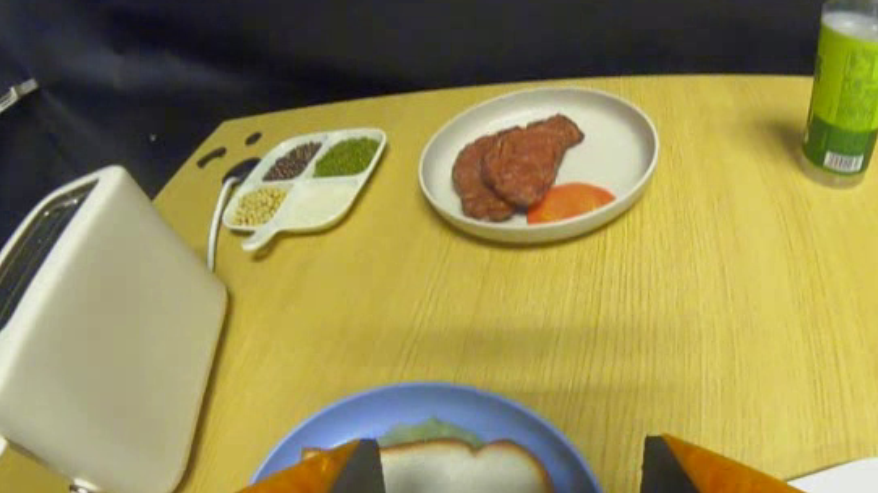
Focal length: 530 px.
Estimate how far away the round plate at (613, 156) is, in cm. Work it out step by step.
Real size: about 20.5 cm
Edges: (422, 185), (658, 145)
Size in pixels = sqrt((658 - 422)^2 + (185 - 145)^2) = 239 px
Depth = focal length * real size / size in pixels = 530 * 20.5 / 239 = 45.5 cm
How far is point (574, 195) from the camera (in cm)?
41.1
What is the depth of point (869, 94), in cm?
30.5
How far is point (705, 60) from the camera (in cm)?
56.5
